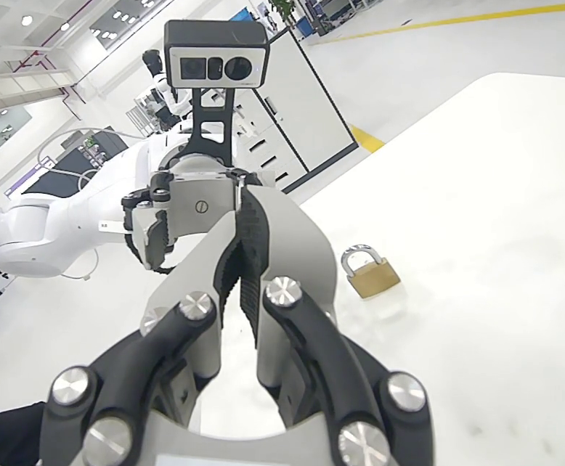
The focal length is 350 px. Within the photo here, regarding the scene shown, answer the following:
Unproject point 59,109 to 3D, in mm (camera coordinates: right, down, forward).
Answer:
(-4138, -2338, 5776)

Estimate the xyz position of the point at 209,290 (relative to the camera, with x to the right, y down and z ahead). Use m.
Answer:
(-0.021, 0.017, 0.102)

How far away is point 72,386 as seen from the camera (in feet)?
0.24

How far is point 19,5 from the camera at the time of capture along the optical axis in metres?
4.58

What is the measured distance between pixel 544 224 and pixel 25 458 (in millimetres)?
1487

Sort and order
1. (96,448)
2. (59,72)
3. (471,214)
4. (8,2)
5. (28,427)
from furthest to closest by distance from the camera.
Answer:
(59,72)
(8,2)
(28,427)
(471,214)
(96,448)

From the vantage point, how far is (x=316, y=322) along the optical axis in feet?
0.31

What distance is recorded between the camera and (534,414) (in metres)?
0.24

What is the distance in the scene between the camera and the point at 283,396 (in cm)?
10.6

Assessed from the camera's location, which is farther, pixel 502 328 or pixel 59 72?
pixel 59 72

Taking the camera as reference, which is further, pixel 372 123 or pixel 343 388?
pixel 372 123

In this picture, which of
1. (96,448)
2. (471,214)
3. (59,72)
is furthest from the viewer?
(59,72)

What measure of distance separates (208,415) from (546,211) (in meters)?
0.40

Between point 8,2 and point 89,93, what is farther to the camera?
point 89,93

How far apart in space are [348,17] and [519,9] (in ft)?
13.02

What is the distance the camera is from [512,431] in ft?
0.79

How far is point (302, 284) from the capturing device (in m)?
0.11

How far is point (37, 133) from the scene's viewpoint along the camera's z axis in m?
5.53

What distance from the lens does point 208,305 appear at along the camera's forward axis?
9.6cm

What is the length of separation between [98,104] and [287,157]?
5.37 metres

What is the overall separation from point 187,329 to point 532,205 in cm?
37.3

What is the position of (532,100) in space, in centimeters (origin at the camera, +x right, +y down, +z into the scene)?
(31.3, -16.7, 46.9)
